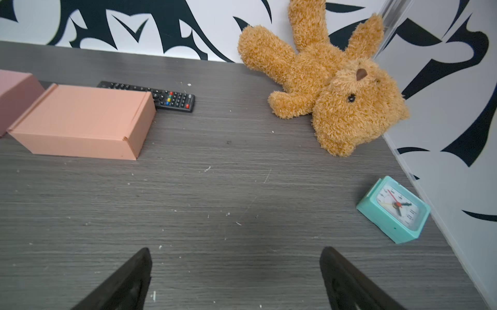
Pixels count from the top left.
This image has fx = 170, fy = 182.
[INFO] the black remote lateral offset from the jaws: left: 12 cm
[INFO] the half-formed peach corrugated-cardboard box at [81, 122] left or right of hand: left
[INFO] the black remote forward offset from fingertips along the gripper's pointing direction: 28 cm
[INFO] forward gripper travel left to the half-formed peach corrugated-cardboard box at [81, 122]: 18 cm
